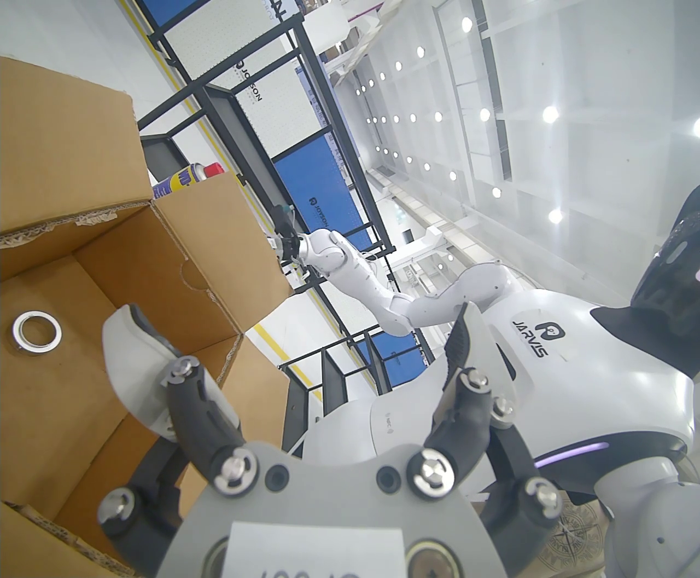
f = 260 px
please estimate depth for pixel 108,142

0.249 meters

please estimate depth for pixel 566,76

3.499 meters

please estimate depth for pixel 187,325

0.408 meters

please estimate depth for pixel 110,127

0.250 meters

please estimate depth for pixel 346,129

0.823 meters

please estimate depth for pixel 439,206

6.847 meters

